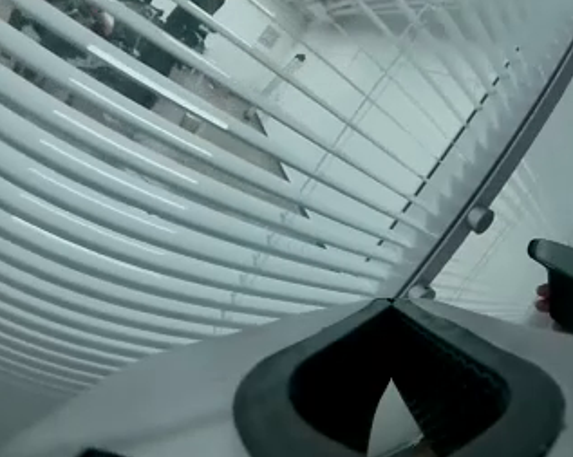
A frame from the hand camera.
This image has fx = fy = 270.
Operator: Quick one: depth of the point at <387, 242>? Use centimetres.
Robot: About 26.3 centimetres.
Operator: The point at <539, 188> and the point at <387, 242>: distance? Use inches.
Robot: About 11.6 inches.
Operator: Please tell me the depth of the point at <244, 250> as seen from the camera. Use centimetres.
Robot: About 23.4 centimetres.
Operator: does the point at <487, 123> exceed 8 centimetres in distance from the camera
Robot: Yep.
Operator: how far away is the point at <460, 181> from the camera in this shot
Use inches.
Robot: About 8.8 inches.
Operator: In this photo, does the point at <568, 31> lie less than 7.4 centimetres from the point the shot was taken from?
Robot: Nope.
